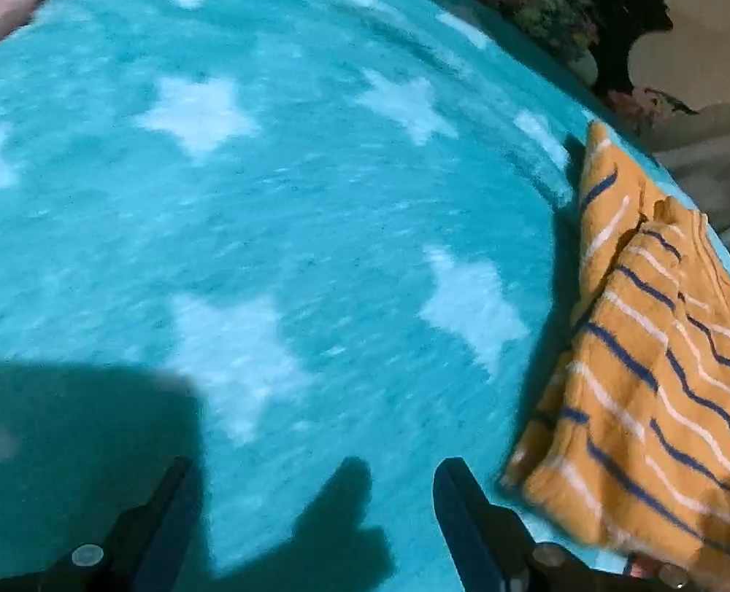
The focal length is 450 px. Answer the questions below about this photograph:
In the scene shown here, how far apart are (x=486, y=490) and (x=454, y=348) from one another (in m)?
0.063

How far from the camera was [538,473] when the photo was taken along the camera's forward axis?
6.42 inches

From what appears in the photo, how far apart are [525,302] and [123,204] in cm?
18.9

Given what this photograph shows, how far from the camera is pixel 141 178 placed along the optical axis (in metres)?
0.164

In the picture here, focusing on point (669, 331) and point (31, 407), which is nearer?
point (31, 407)

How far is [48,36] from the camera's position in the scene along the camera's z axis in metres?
0.163

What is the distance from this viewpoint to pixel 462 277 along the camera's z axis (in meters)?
0.206

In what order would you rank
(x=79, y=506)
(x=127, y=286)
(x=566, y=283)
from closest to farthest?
1. (x=79, y=506)
2. (x=127, y=286)
3. (x=566, y=283)

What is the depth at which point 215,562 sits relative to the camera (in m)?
0.125

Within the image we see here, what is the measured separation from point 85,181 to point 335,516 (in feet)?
0.541

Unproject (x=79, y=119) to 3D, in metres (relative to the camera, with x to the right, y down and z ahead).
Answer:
(-0.125, -0.084, 0.161)

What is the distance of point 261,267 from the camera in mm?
170

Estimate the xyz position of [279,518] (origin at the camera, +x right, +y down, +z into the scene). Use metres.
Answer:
(-0.029, 0.076, 0.139)

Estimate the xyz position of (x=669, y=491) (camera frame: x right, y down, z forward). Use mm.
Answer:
(159, 92, 174)

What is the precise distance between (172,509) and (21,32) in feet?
0.840

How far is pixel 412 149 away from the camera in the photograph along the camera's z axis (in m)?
0.224

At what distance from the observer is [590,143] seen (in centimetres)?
26.6

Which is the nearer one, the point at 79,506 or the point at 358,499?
the point at 79,506

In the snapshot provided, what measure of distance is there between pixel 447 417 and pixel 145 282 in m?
0.130

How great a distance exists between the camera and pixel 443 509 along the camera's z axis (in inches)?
4.13

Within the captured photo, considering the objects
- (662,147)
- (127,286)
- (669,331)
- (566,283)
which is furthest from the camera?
(662,147)

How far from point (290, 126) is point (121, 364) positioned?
0.432 feet

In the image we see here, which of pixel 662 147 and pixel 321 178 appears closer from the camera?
pixel 321 178
